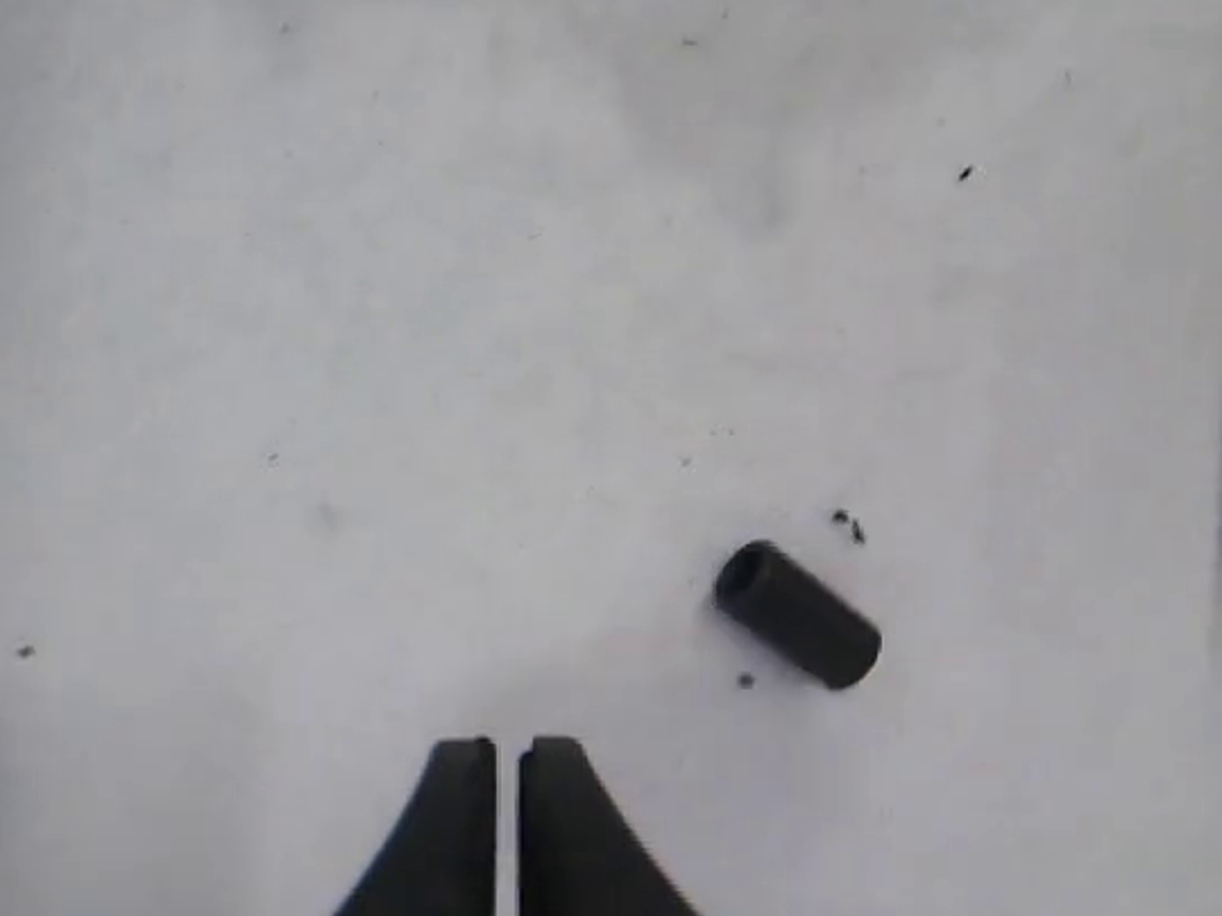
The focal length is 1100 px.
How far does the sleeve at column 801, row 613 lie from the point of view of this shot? 25.0 centimetres
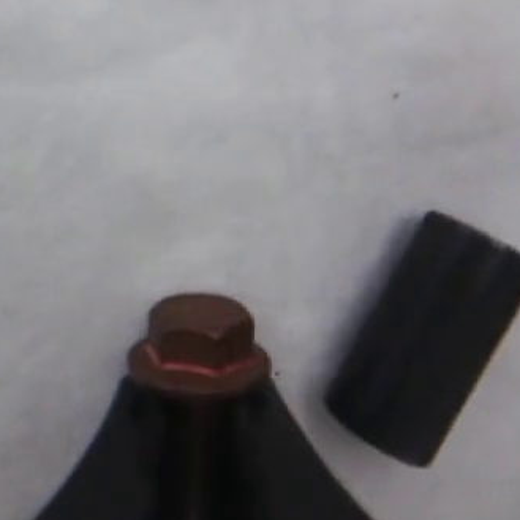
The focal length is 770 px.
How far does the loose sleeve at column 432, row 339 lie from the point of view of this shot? 11.1 centimetres
